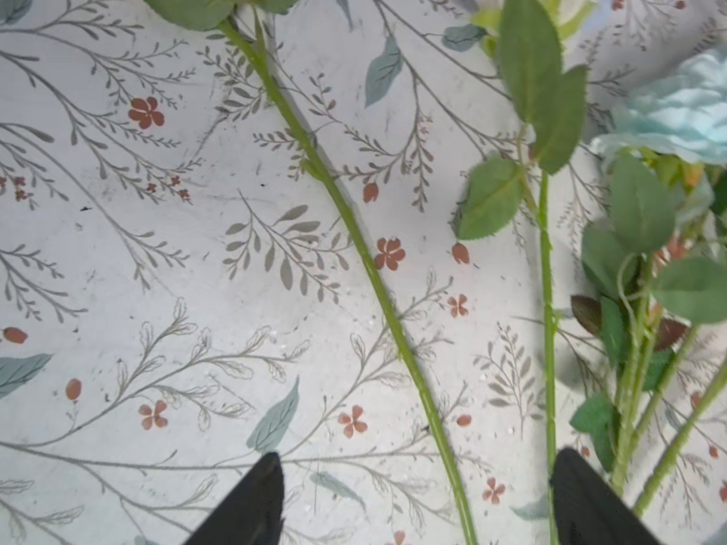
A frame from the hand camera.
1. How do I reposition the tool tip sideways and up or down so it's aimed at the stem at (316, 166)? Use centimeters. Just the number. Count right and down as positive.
-4.8, -3.8
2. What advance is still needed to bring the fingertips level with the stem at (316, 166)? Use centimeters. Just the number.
12.7
